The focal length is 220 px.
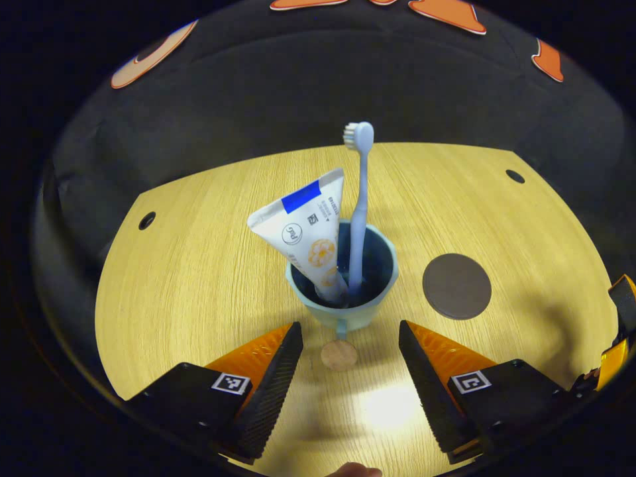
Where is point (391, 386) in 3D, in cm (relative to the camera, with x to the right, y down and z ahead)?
(7.3, 18.8, 16.8)

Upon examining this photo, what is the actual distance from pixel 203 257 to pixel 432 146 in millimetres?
574

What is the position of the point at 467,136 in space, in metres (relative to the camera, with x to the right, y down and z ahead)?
(0.364, -0.303, 0.373)

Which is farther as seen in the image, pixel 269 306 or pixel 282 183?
pixel 282 183

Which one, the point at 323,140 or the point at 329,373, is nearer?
the point at 329,373

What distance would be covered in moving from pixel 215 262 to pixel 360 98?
16.96 inches

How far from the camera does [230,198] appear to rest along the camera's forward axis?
39.4 cm

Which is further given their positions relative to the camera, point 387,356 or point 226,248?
point 226,248

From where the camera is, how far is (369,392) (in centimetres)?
16.8

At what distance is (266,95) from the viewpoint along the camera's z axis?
0.311 metres

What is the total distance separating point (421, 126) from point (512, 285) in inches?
16.61

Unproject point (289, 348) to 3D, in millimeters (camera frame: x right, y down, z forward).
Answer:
(-21, 80, 119)

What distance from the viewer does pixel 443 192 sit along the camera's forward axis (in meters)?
0.338

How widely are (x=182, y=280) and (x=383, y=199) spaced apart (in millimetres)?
383

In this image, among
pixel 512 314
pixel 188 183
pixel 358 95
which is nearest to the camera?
pixel 512 314

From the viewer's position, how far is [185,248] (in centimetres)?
34.1

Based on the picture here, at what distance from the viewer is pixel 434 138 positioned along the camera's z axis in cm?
40.6

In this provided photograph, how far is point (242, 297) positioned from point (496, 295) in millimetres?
359

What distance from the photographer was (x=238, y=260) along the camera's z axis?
0.306 m

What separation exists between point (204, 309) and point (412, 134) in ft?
1.876

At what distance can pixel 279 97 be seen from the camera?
31.8 centimetres

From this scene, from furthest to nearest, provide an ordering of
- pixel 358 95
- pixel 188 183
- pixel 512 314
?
1. pixel 188 183
2. pixel 358 95
3. pixel 512 314

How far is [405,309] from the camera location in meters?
0.223
